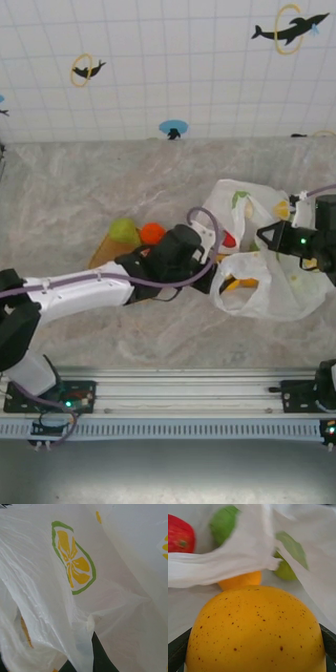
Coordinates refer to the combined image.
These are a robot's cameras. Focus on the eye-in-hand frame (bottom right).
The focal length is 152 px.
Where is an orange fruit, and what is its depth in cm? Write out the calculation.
Location: (240, 579)
Endpoints: (218, 584), (261, 577)
Apparent span = sqrt((261 - 218)**2 + (584 - 577)**2) = 44 px
True span ~ 6.0 cm
Distance from the camera = focal length * true span / apparent span = 152 * 6.0 / 44 = 20.7 cm
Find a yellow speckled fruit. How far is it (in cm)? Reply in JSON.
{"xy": [256, 629], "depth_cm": 6.1}
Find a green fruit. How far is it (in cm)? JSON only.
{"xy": [223, 523], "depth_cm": 19.8}
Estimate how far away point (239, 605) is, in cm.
7.0
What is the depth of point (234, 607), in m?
0.070
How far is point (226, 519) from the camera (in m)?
0.197
